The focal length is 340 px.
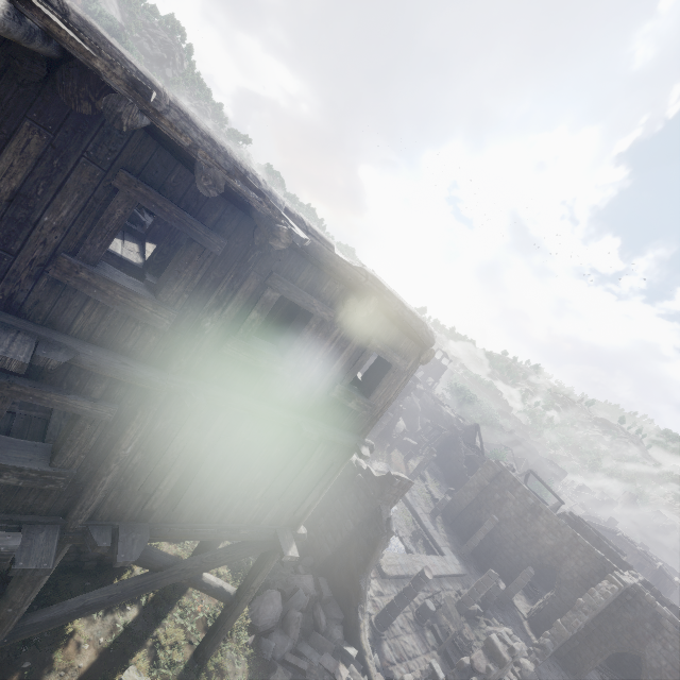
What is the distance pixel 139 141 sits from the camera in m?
3.65

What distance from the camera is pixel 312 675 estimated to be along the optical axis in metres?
9.96

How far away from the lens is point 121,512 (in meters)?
5.50

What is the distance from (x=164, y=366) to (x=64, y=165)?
2.57 metres

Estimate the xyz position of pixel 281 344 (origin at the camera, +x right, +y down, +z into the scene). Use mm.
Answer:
(-1021, 83, 5887)

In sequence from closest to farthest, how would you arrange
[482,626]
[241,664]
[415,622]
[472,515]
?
[241,664], [415,622], [482,626], [472,515]

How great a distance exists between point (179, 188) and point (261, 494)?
5.83 metres

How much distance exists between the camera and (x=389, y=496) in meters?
13.1

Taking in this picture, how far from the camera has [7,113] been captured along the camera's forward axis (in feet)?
10.2

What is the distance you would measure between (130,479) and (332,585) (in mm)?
10837

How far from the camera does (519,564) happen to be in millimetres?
25250

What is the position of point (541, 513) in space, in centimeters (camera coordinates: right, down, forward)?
(1521, 1312, 2569)

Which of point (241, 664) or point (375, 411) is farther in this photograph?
point (241, 664)

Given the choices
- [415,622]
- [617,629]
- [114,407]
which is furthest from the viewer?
[617,629]

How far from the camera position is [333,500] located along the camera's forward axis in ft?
47.8

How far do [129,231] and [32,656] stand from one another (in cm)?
974

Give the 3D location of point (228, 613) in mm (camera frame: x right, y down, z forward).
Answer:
(-2727, 6720, 8352)

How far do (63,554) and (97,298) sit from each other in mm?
4339

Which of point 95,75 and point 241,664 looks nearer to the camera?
point 95,75

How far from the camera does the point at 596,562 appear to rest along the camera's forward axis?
2262 cm

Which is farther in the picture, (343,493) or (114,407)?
(343,493)

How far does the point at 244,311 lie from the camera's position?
507cm

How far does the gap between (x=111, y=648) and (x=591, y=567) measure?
27848 millimetres
